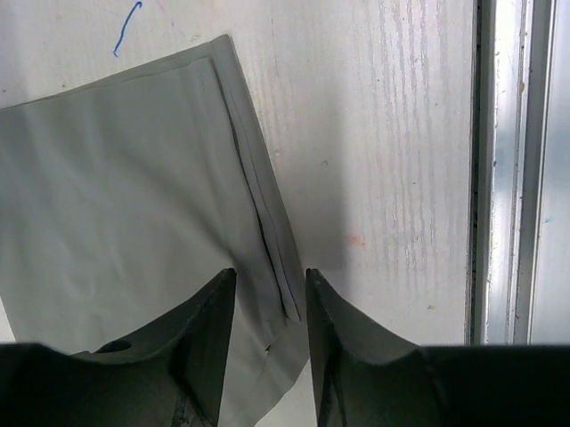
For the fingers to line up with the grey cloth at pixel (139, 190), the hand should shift 6 centimeters to the left.
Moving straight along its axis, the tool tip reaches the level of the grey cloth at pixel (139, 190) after 4 centimeters.
